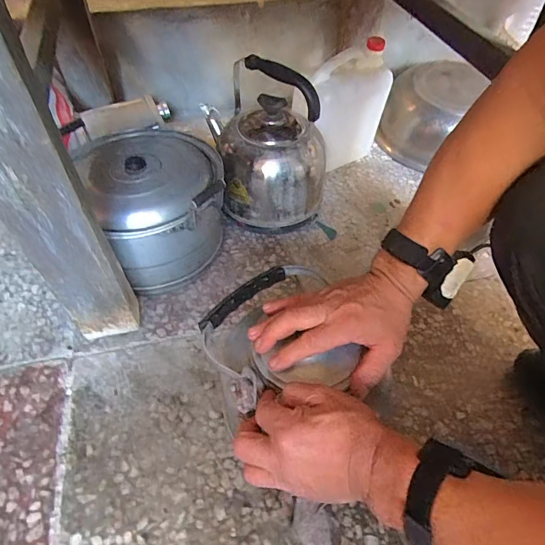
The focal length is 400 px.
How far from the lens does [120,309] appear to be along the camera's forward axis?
0.61 metres

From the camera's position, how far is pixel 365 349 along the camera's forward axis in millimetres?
446

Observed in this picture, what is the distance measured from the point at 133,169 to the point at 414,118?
0.74 metres

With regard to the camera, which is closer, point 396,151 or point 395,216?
point 395,216

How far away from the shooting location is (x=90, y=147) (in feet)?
2.27

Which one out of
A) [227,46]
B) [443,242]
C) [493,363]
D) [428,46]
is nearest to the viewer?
[443,242]

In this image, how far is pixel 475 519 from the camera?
0.25 meters

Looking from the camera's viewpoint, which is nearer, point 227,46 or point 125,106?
point 125,106

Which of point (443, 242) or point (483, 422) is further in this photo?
point (483, 422)

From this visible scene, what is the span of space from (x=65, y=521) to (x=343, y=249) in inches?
24.69

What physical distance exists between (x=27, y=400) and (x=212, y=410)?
0.28 meters

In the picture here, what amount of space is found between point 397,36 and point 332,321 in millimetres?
980

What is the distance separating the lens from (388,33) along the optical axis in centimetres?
105.3

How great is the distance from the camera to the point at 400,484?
0.972 feet

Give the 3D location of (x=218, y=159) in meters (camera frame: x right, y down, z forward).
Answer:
(-0.094, -0.198, 0.695)

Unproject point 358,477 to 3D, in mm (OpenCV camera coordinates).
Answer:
(70, 166, 323)

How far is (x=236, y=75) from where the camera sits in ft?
2.48

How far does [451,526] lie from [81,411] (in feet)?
1.68

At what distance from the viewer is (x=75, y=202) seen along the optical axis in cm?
44.1

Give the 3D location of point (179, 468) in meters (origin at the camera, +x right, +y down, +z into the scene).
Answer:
(-0.125, 0.263, 0.533)

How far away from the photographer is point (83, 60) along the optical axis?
83.4cm

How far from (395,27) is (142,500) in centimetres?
118.2

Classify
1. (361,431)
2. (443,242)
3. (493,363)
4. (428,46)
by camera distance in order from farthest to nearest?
(428,46)
(493,363)
(443,242)
(361,431)
